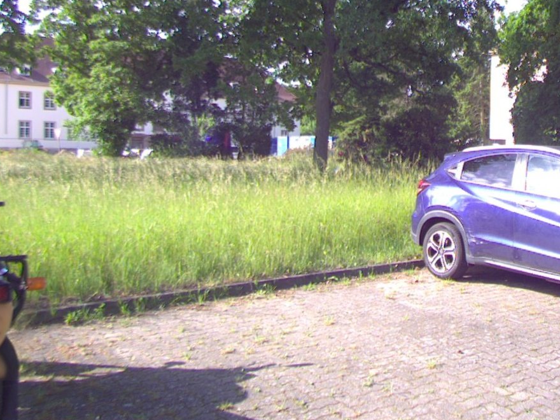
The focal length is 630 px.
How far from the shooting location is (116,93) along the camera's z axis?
45.7 meters

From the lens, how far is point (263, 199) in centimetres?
910

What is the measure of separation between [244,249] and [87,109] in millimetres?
42845

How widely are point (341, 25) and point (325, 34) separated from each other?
13.2ft

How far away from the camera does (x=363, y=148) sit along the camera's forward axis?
34490 mm

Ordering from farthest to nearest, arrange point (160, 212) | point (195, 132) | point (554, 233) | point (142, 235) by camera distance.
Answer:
point (195, 132)
point (160, 212)
point (142, 235)
point (554, 233)

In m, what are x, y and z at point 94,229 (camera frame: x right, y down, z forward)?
(-1.85, 0.18, 6.89)

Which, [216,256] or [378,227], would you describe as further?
[378,227]

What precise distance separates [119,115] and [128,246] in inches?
1759

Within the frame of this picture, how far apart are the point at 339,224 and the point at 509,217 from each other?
8.85 feet

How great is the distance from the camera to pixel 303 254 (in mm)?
7575

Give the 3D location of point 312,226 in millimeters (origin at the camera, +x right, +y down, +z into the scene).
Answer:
(430, 202, 8285)

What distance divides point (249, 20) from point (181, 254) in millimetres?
18031

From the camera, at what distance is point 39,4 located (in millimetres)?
47730

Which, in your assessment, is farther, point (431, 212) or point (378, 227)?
point (378, 227)

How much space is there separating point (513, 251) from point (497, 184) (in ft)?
3.89

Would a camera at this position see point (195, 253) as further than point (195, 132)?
No

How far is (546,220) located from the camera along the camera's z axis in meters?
6.11

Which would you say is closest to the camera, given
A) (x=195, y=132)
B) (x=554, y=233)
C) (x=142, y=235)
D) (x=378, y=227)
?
(x=554, y=233)

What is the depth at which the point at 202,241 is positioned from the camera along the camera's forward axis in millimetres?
7620

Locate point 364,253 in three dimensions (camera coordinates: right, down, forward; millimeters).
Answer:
(1100, 544, 8109)

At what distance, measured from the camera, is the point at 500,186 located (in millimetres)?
6689

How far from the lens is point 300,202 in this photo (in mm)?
8844
